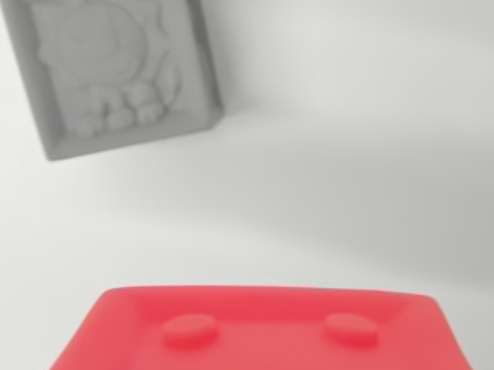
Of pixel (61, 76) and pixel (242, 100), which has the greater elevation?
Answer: Pixel (61, 76)
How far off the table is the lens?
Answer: Roughly 10.6 in
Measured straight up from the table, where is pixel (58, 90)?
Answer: Roughly 1.9 in
